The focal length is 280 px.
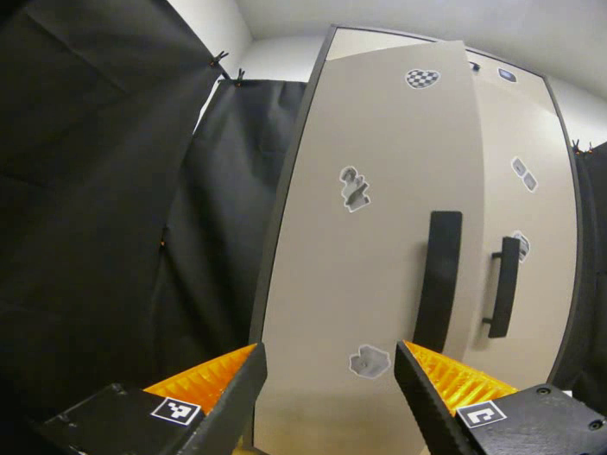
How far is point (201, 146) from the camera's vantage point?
98.9 cm

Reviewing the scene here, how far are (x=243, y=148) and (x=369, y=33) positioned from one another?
2.219 feet

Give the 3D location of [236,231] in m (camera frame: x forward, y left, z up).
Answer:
(0.923, 0.231, -0.017)

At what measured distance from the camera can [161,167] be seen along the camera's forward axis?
87.5cm

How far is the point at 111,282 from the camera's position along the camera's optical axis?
26.24 inches

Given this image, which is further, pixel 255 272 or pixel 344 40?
pixel 255 272

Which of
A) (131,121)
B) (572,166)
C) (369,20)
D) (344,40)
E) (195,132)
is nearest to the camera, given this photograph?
(572,166)

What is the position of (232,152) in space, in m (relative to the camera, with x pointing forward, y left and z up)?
(1.000, 0.278, 0.321)

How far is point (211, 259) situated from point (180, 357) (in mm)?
414

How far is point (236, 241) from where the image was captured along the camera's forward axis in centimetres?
91.5

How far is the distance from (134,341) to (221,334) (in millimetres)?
311

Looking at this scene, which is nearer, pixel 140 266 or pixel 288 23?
pixel 140 266

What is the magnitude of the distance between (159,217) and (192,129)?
0.425 metres

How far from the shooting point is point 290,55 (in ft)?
6.735

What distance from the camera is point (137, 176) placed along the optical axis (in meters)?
0.773

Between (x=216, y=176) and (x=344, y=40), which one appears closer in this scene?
(x=344, y=40)

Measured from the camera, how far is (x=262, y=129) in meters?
1.038

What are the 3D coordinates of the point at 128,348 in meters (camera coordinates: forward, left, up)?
(0.666, 0.576, -0.428)

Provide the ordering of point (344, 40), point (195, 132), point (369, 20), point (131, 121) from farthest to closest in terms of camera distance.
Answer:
1. point (369, 20)
2. point (195, 132)
3. point (131, 121)
4. point (344, 40)

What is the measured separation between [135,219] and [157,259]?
0.173 meters

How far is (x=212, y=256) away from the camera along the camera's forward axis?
891 mm

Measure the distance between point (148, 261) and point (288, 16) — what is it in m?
2.689

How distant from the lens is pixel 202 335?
825 mm
